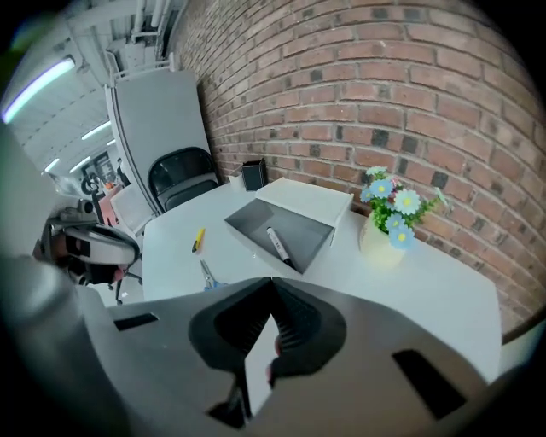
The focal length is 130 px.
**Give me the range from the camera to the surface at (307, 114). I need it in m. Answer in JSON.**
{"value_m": 0.339}

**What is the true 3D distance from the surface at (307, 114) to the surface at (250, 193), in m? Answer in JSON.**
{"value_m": 0.375}

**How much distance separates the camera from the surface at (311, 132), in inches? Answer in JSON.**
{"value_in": 14.4}

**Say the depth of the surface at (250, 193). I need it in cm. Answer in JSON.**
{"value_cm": 55.9}

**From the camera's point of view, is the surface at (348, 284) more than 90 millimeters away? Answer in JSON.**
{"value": true}

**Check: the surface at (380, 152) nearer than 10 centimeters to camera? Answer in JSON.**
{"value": false}

